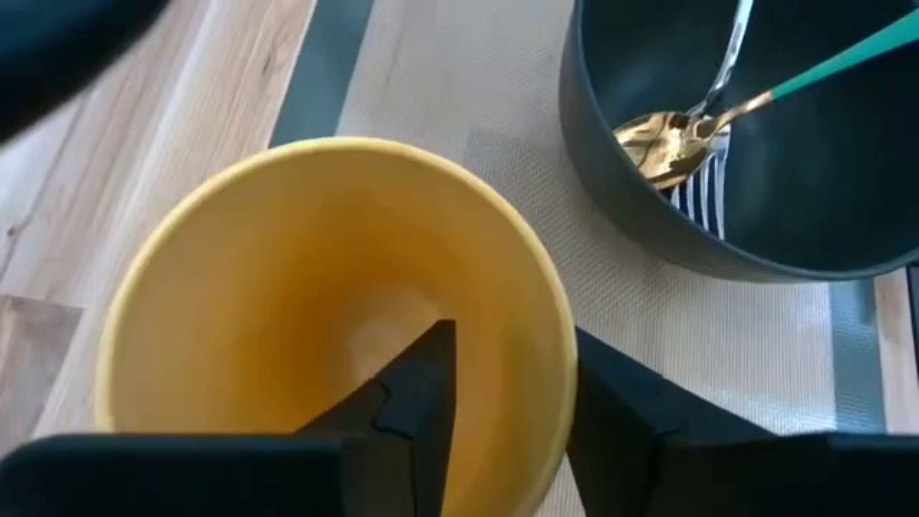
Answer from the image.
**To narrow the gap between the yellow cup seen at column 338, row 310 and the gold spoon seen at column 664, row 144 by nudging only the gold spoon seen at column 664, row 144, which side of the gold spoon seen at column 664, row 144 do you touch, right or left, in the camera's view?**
Right

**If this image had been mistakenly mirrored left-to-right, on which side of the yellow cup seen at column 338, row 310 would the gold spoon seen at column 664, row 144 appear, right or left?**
Left

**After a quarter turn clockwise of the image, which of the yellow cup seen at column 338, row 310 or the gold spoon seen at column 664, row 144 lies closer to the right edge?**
The gold spoon

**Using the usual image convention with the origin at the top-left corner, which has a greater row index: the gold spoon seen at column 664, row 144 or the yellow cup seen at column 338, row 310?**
The yellow cup

